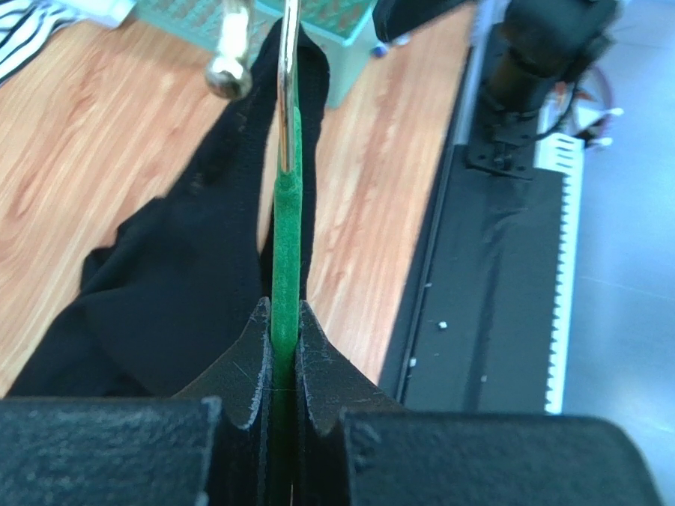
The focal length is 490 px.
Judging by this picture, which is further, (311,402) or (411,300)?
(411,300)

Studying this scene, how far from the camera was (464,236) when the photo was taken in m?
0.48

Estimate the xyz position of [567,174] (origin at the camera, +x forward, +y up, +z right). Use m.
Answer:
(0.519, 0.080, 0.232)

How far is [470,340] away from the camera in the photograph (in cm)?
43.8

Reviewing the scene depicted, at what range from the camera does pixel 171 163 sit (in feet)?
1.52

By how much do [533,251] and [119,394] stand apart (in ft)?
1.26

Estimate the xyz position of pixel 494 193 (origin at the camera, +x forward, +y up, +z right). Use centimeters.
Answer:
(49.8, 5.9, 15.3)

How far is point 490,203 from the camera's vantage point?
49.3 cm

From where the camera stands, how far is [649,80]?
58.7 cm

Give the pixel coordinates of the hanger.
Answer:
(288,232)

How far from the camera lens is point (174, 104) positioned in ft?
1.60

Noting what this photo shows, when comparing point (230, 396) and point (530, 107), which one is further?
point (530, 107)

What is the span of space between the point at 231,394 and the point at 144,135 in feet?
1.48

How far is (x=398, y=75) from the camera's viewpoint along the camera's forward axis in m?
0.54

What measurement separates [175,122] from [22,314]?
0.761 ft

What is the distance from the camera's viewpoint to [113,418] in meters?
0.03

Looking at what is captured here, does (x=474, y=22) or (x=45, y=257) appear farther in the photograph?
(x=474, y=22)

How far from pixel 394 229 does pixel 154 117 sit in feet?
0.87
